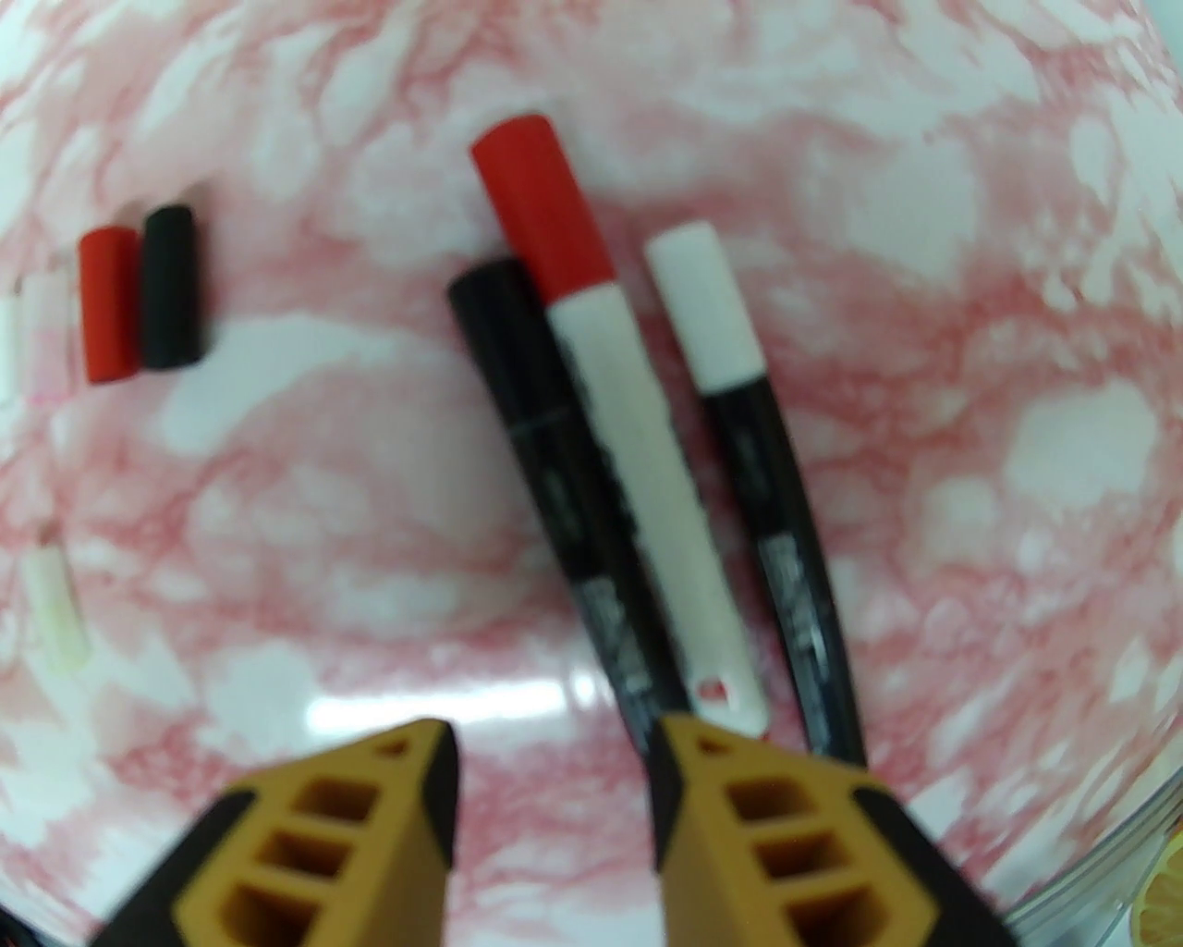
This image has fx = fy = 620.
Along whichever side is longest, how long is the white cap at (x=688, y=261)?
About 0.032 meters.
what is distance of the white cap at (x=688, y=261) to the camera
The depth is 0.111 meters.
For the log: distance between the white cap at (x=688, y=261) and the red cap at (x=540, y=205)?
About 0.030 meters, straight-line.
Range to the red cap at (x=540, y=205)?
About 0.110 meters.
